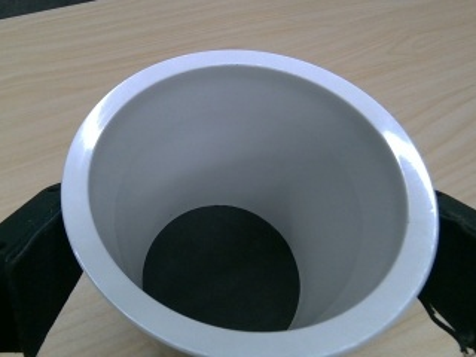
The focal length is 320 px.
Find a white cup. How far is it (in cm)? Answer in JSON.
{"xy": [240, 130], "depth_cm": 9.9}
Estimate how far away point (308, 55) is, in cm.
26.0
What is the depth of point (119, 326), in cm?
14.3
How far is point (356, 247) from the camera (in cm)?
8.1
